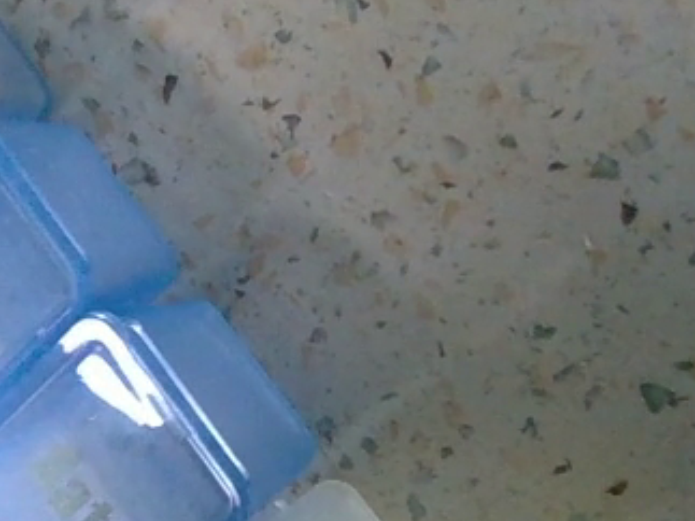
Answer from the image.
Depth estimate for the pill box @ (5, 351), please.
[A] 0.100 m
[B] 0.070 m
[C] 0.142 m
[D] 0.049 m
Answer: [A]
What depth does the camera see the spot at (672, 379) at?
[A] 0.094 m
[B] 0.256 m
[C] 0.155 m
Answer: [A]
Camera-to-spot at (298, 306) range?
[A] 0.108 m
[B] 0.058 m
Answer: [A]
So how far away from us is the spot at (558, 237) in this picture?
[A] 0.048 m
[B] 0.068 m
[C] 0.097 m
Answer: [C]
Estimate depth: the spot at (558, 263).
[A] 0.097 m
[B] 0.054 m
Answer: [A]
I'd like the distance from the camera to the spot at (205, 104).
[A] 0.110 m
[B] 0.051 m
Answer: [A]
